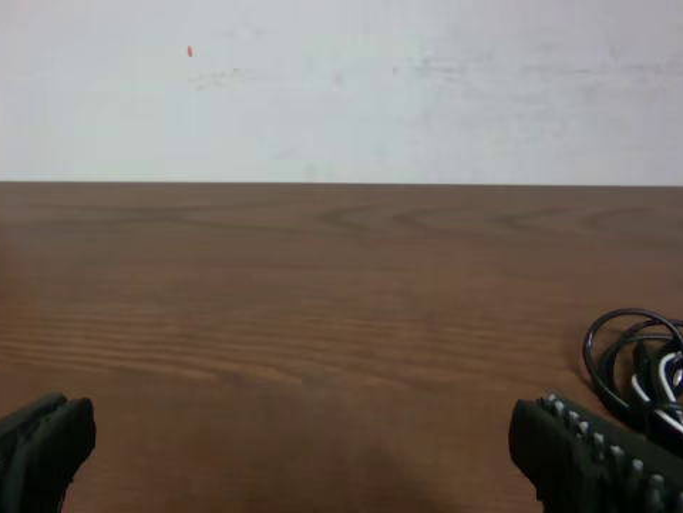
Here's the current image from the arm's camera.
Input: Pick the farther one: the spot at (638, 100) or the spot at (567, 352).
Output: spot at (638, 100)
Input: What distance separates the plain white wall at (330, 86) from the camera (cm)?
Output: 56.0
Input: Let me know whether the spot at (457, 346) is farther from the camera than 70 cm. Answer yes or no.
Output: No
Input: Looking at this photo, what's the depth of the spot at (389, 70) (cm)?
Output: 55.0
